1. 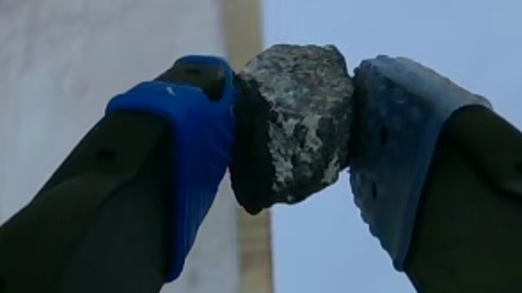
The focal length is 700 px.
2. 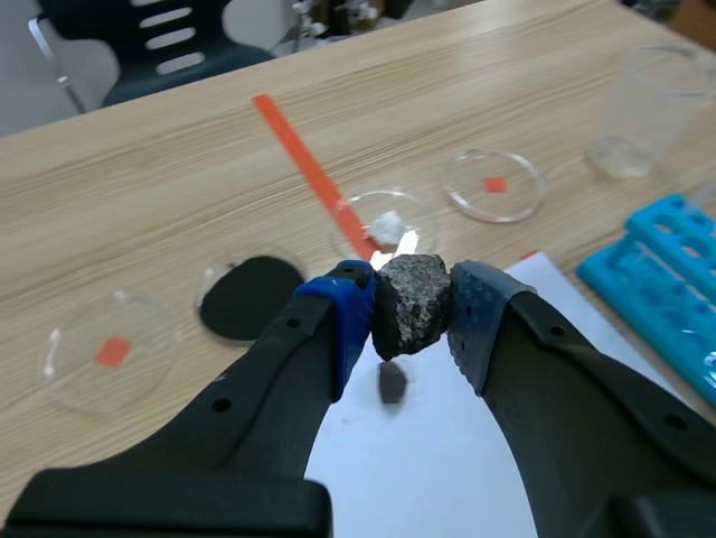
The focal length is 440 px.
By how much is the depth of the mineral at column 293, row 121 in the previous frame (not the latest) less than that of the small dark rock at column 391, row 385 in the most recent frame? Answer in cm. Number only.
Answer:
14.7
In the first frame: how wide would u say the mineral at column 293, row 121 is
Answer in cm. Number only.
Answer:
2.3
